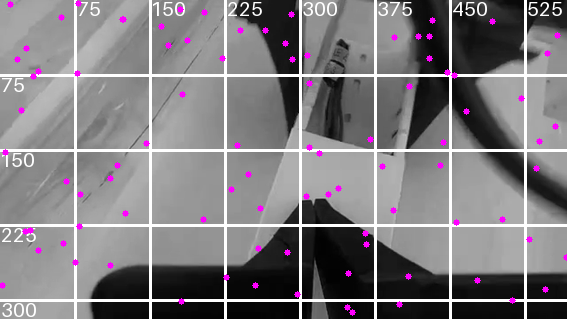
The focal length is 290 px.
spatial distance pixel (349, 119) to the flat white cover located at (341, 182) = 49 mm
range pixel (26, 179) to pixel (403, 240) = 190 mm
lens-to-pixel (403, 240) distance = 136 mm
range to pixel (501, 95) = 163 mm
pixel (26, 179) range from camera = 144 mm
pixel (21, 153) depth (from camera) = 148 mm
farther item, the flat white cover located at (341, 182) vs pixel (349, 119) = pixel (349, 119)
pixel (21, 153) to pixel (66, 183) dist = 32 mm
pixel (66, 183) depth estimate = 143 mm
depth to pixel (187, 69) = 166 mm
